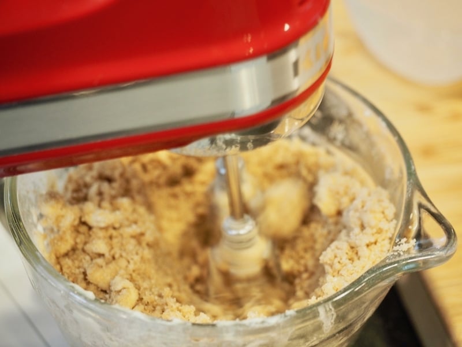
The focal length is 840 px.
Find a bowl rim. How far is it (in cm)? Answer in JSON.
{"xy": [336, 299], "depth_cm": 40.9}
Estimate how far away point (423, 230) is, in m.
0.444
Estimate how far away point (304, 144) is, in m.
0.567
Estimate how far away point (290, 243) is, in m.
0.529
